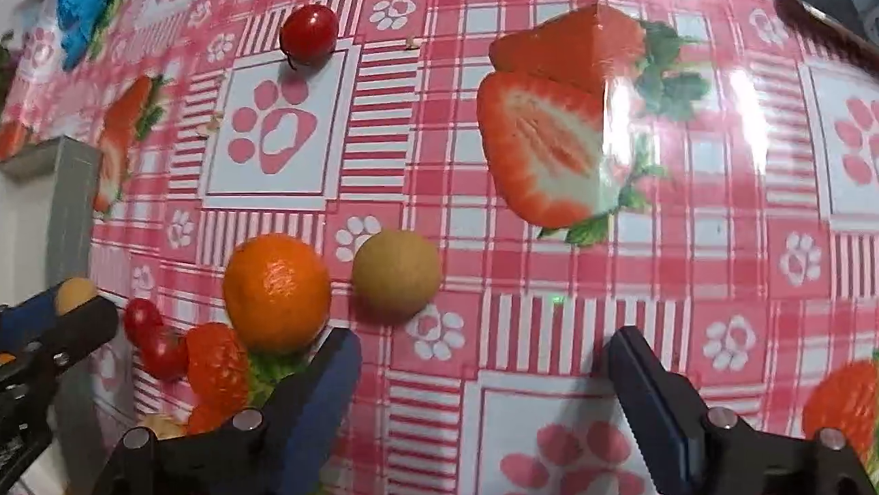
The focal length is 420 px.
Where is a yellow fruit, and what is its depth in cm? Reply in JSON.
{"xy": [396, 267], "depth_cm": 11.5}
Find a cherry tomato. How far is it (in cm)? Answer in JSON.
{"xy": [309, 33], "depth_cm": 14.0}
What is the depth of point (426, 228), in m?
0.14
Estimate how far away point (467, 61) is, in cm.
14.5
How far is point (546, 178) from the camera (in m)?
0.13
